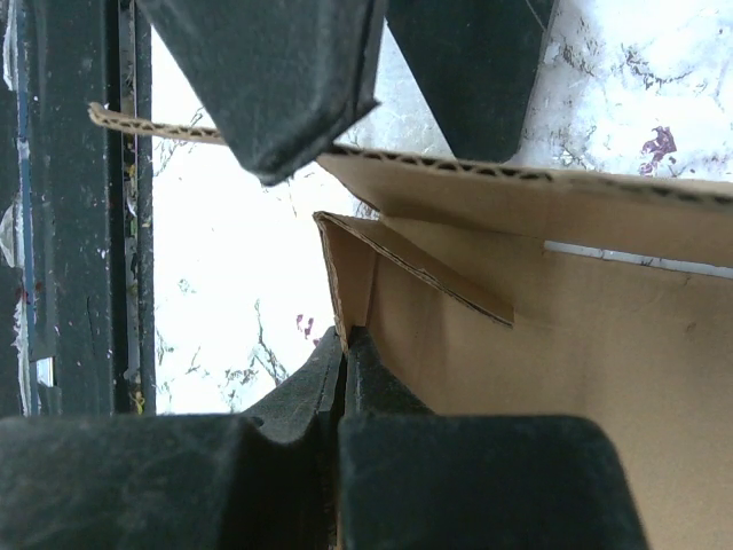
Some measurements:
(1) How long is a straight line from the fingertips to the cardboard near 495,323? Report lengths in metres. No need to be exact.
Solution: The fingertips are 0.05 metres from the cardboard near 495,323.
